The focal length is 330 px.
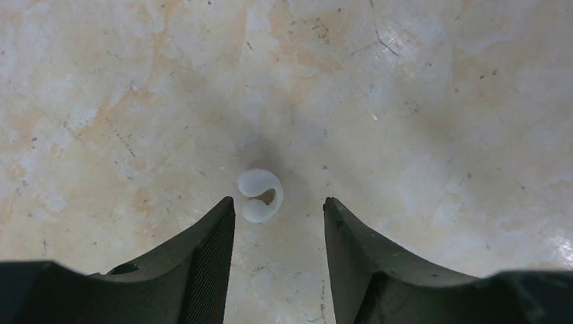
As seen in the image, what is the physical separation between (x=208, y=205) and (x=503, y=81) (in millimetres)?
161

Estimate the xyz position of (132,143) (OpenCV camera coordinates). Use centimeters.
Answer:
(-8.5, -1.0, 18.2)

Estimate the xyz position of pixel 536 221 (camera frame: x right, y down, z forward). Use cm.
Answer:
(12.6, 3.0, 16.9)

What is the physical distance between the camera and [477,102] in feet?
0.530

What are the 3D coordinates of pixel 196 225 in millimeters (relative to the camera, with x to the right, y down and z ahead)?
(-30, 21, 108)

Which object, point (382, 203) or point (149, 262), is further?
point (382, 203)

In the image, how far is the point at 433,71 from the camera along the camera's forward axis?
6.33 inches

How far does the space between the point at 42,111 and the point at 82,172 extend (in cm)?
4.0

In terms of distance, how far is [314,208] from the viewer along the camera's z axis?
17.9 cm

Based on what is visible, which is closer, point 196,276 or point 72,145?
point 196,276

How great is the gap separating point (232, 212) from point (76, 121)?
0.113m

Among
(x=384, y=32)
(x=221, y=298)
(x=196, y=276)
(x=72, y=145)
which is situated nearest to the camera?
(x=196, y=276)

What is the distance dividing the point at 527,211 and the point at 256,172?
13.9cm

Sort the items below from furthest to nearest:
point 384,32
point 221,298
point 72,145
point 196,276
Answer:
point 72,145 > point 384,32 > point 221,298 > point 196,276

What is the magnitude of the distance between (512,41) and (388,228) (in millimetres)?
106

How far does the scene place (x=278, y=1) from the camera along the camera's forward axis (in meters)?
0.161

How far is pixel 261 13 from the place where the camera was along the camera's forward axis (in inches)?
6.42

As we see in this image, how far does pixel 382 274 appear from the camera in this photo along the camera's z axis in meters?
0.069

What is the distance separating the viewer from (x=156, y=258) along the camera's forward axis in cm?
8.0

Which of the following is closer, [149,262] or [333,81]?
[149,262]

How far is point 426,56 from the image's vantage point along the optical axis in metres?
0.160

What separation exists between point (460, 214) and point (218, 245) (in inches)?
5.14

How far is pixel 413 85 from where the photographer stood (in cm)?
16.3
